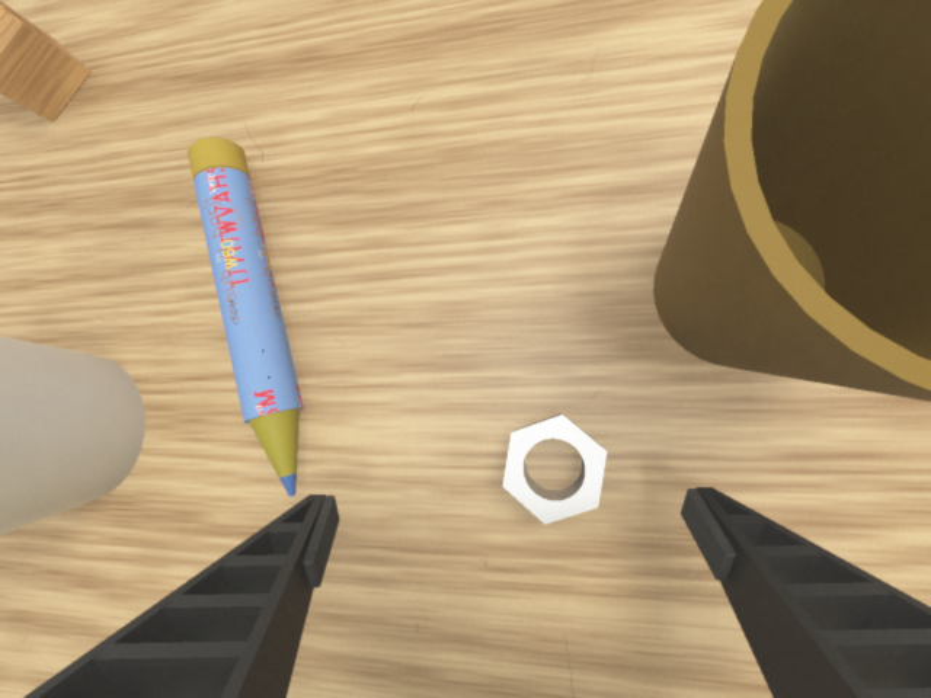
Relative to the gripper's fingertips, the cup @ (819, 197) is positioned 8 cm right, 6 cm up and 4 cm forward.
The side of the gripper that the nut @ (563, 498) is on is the right.
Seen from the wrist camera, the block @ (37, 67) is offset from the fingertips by 17 cm left.
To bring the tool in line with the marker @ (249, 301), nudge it left.
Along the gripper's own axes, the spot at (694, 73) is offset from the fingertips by 6 cm right, 9 cm up and 9 cm forward.
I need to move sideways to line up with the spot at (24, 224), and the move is 19 cm left.
